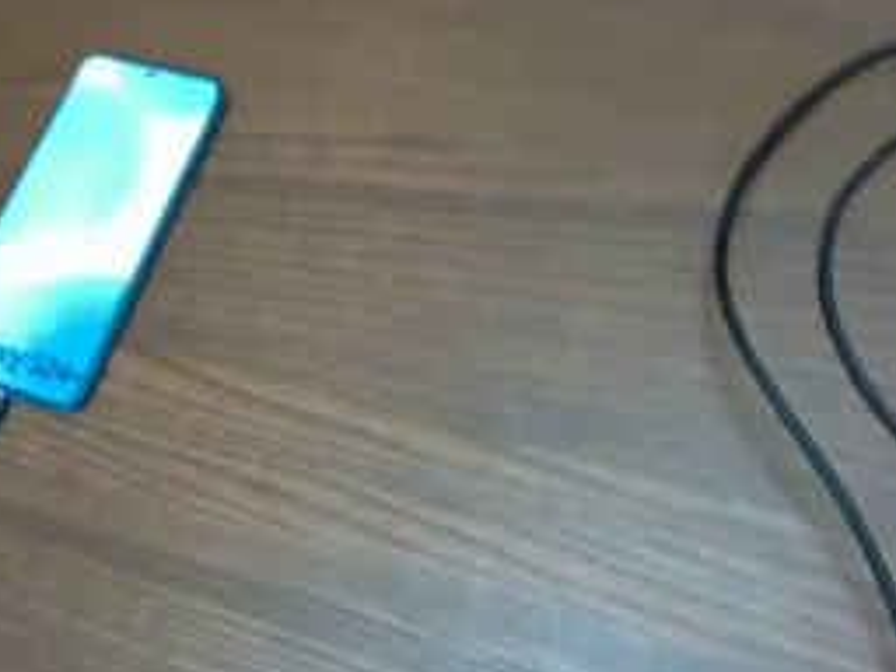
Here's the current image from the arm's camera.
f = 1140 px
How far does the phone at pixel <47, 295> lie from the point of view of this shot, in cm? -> 47.0 cm from the camera.
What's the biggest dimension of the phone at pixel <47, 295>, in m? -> Somewhere around 0.157 m.
